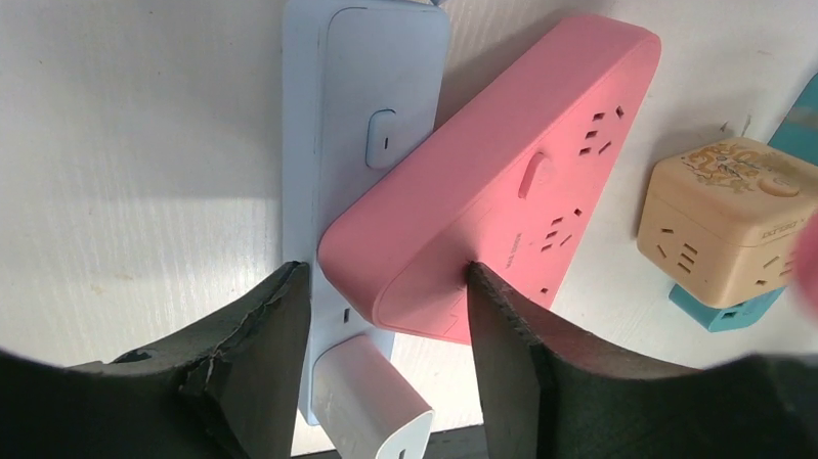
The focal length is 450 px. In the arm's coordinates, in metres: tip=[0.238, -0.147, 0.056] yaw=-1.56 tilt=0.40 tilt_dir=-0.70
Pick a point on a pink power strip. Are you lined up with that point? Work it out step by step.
Pink power strip: at (497, 203)
Going straight down, the gripper lands at: (390, 273)
Gap right in the picture ≈ 0.030 m
Gap up in the picture ≈ 0.028 m
Picture right, in the arm's axes = (cos(yaw), sin(yaw)) = (cos(-1.56), sin(-1.56)) = (0.011, -1.000)
Picture up, in the arm's axes = (-sin(yaw), cos(yaw)) = (1.000, 0.011)
Move = gap right · picture right + gap up · picture up = 0.030 · (0.011, -1.000) + 0.028 · (1.000, 0.011) = (0.028, -0.030) m
Target = tip + move = (0.238, -0.147) + (0.028, -0.030) = (0.266, -0.177) m
Length of the move = √(0.028² + (-0.030)²) = 0.041 m
Lined up (within 0.02 m)? 0.041 ≥ 0.02, so no
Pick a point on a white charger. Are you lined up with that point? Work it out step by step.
White charger: at (374, 403)
Going straight down, the gripper lands at: (390, 273)
Gap right in the picture ≈ -0.010 m
Gap up in the picture ≈ -0.043 m
Picture right, in the arm's axes = (cos(yaw), sin(yaw)) = (cos(-1.56), sin(-1.56)) = (0.011, -1.000)
Picture up, in the arm's axes = (-sin(yaw), cos(yaw)) = (1.000, 0.011)
Move = gap right · picture right + gap up · picture up = -0.010 · (0.011, -1.000) + (-0.043) · (1.000, 0.011) = (-0.043, 0.010) m
Target = tip + move = (0.238, -0.147) + (-0.043, 0.010) = (0.195, -0.137) m
Length of the move = √((-0.043)² + 0.010²) = 0.044 m
Lined up (within 0.02 m)? 0.044 ≥ 0.02, so no
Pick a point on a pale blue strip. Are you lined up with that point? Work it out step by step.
Pale blue strip: at (363, 101)
Going straight down, the gripper lands at: (390, 273)
Gap right in the picture ≈ -0.005 m
Gap up in the picture ≈ 0.057 m
Picture right, in the arm's axes = (cos(yaw), sin(yaw)) = (cos(-1.56), sin(-1.56)) = (0.011, -1.000)
Picture up, in the arm's axes = (-sin(yaw), cos(yaw)) = (1.000, 0.011)
Move = gap right · picture right + gap up · picture up = -0.005 · (0.011, -1.000) + 0.057 · (1.000, 0.011) = (0.057, 0.006) m
Target = tip + move = (0.238, -0.147) + (0.057, 0.006) = (0.295, -0.141) m
Length of the move = √(0.057² + 0.006²) = 0.057 m
Lined up (within 0.02 m)? 0.057 ≥ 0.02, so no
